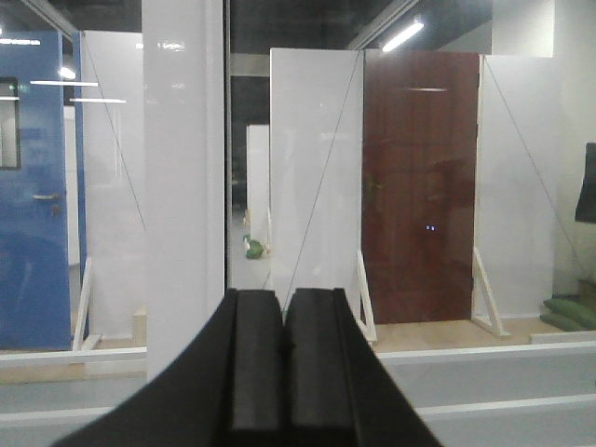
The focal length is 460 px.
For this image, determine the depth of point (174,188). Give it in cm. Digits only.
43.6
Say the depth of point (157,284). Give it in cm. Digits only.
44.1
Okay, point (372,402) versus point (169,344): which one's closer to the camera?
point (372,402)
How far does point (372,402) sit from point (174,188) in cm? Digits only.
38.3
